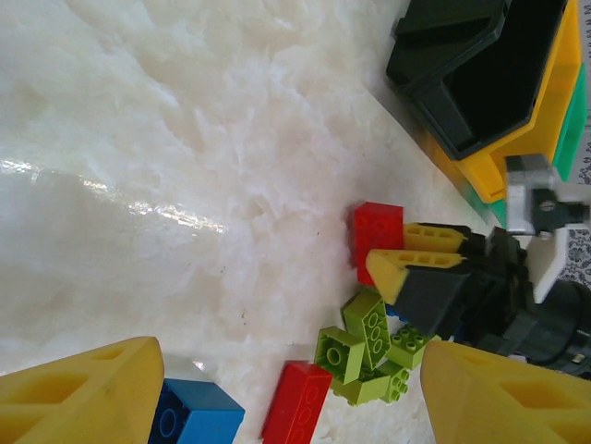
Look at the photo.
**Question:** To push the blue lego at pixel (196,412) toward the gripper, which side of it should your hand go on, left or right, as seen from the camera?
**Answer:** Left

**Question:** If a laser pointer held at the blue lego at pixel (196,412) put its dot on the red lego at pixel (302,388), in which direction across the image was it shining, left or right?
**Answer:** Right

